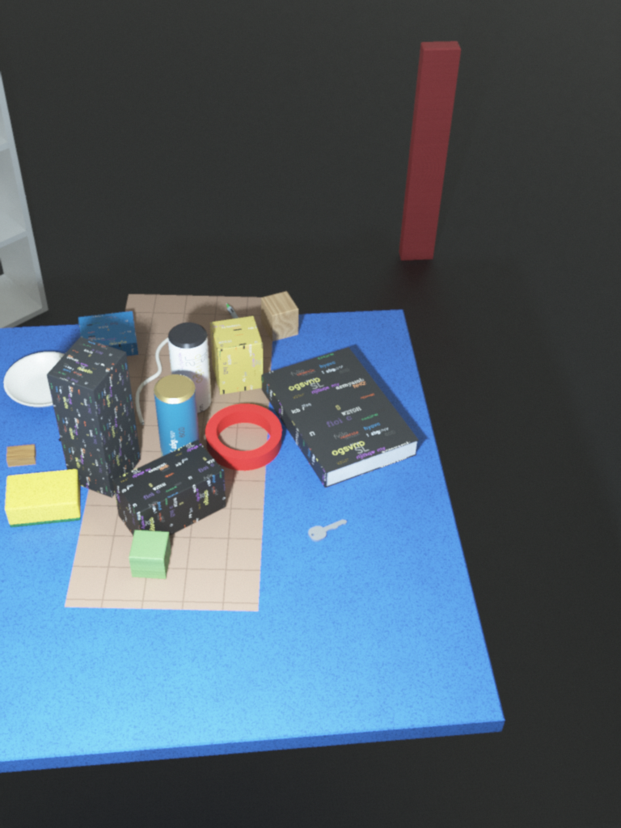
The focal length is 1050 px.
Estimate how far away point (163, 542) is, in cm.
128.3
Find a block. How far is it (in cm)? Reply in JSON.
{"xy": [21, 455], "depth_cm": 141.4}
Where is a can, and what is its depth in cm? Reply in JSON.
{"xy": [192, 359], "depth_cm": 141.5}
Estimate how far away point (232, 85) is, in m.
3.88
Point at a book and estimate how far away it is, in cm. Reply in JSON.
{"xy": [338, 416], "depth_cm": 145.6}
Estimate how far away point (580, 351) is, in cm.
289.6
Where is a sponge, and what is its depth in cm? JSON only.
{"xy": [43, 498], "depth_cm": 133.3}
